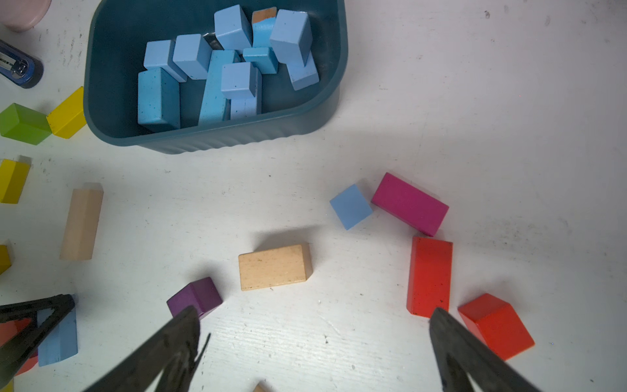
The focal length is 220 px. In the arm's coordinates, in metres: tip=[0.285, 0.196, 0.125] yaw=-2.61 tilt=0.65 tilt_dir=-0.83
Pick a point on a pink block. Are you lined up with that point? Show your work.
Pink block: pixel (406, 202)
Going straight down, the gripper lands at: (334, 274)
Gap right in the image: about 0.064 m
Gap up in the image: about 0.062 m
Image right, in the arm's axes = (cos(yaw), sin(yaw)) = (cos(-2.61), sin(-2.61)) = (-0.862, -0.507)
Image up, in the arm's axes = (-sin(yaw), cos(yaw)) = (0.507, -0.862)
Move = gap right * image right + gap up * image up = 0.064 * (-0.862, -0.507) + 0.062 * (0.507, -0.862) = (-0.024, -0.086) m
New position = tip + move = (0.285, 0.196) + (-0.024, -0.086) = (0.261, 0.110) m
Length of the move = sqrt((-0.024)^2 + (-0.086)^2) = 0.089 m
Lined up (within 0.02 m)? 0.089 >= 0.02, so no
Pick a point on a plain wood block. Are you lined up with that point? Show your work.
Plain wood block: pixel (275, 267)
Going straight down, the gripper lands at: (334, 274)
Gap right in the image: about -0.050 m
Gap up in the image: about 0.008 m
Image right, in the arm's axes = (cos(yaw), sin(yaw)) = (cos(-2.61), sin(-2.61)) = (-0.862, -0.507)
Image up, in the arm's axes = (-sin(yaw), cos(yaw)) = (0.507, -0.862)
Move = gap right * image right + gap up * image up = -0.050 * (-0.862, -0.507) + 0.008 * (0.507, -0.862) = (0.047, 0.018) m
New position = tip + move = (0.285, 0.196) + (0.047, 0.018) = (0.332, 0.214) m
Length of the move = sqrt(0.047^2 + 0.018^2) = 0.050 m
Lined up (within 0.02 m)? 0.050 >= 0.02, so no
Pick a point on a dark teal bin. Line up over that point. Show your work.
Dark teal bin: pixel (127, 23)
Going straight down, the gripper lands at: (334, 274)
Gap right in the image: about -0.221 m
Gap up in the image: about 0.243 m
Image right, in the arm's axes = (cos(yaw), sin(yaw)) = (cos(-2.61), sin(-2.61)) = (-0.862, -0.507)
Image up, in the arm's axes = (-sin(yaw), cos(yaw)) = (0.507, -0.862)
Move = gap right * image right + gap up * image up = -0.221 * (-0.862, -0.507) + 0.243 * (0.507, -0.862) = (0.314, -0.097) m
New position = tip + move = (0.285, 0.196) + (0.314, -0.097) = (0.599, 0.099) m
Length of the move = sqrt(0.314^2 + (-0.097)^2) = 0.329 m
Lined up before the move (within 0.02 m)? 0.329 >= 0.02, so no
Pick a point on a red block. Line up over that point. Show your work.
Red block: pixel (493, 321)
Going straight down, the gripper lands at: (334, 274)
Gap right in the image: about 0.119 m
Gap up in the image: about -0.023 m
Image right, in the arm's axes = (cos(yaw), sin(yaw)) = (cos(-2.61), sin(-2.61)) = (-0.862, -0.507)
Image up, in the arm's axes = (-sin(yaw), cos(yaw)) = (0.507, -0.862)
Move = gap right * image right + gap up * image up = 0.119 * (-0.862, -0.507) + (-0.023) * (0.507, -0.862) = (-0.114, -0.041) m
New position = tip + move = (0.285, 0.196) + (-0.114, -0.041) = (0.171, 0.155) m
Length of the move = sqrt((-0.114)^2 + (-0.041)^2) = 0.121 m
Lined up before the move (within 0.02 m)? 0.121 >= 0.02, so no
